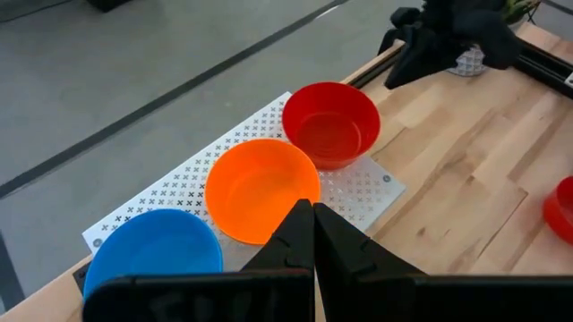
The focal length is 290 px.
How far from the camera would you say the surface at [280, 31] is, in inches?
81.4 inches.

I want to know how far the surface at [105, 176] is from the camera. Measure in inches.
57.6 inches.

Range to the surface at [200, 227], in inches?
11.2 inches.

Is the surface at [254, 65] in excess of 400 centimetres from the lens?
No.

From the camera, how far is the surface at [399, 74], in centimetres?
36.1 centimetres.

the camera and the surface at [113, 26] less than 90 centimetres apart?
No.

